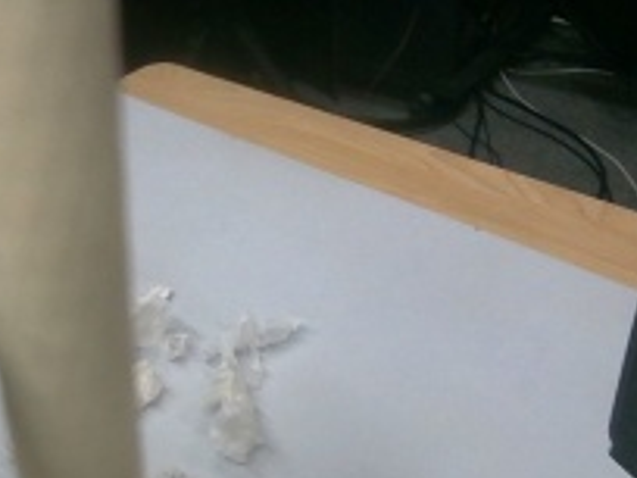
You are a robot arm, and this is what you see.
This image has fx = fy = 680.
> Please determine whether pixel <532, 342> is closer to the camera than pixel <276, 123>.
Yes
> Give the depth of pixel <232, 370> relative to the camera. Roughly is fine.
From where the picture was taken, pixel <232, 370> is about 0.34 m away.
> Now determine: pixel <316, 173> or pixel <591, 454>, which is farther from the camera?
Of pixel <316, 173> and pixel <591, 454>, the one with the larger depth is pixel <316, 173>.
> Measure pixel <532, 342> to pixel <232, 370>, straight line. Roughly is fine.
Pixel <232, 370> lies at a distance from pixel <532, 342> of about 0.15 m.
